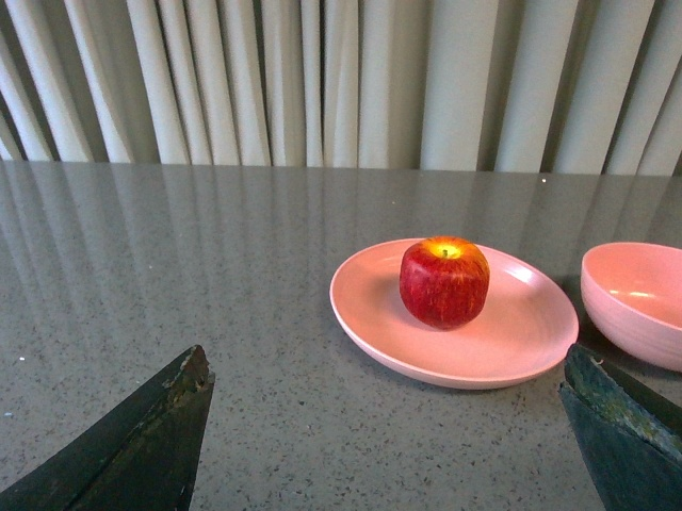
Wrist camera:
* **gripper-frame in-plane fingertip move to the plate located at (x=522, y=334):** right: 0.135 metres, then down: 0.147 metres
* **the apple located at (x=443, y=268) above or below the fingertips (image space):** above
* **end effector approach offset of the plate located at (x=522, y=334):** 0.183 metres
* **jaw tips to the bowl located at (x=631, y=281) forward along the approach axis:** 0.236 metres
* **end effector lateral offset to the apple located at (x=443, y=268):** right: 0.065 metres
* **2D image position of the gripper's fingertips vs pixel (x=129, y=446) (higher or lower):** higher
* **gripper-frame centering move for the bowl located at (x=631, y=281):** right: 0.249 metres, then down: 0.132 metres
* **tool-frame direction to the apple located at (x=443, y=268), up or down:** down
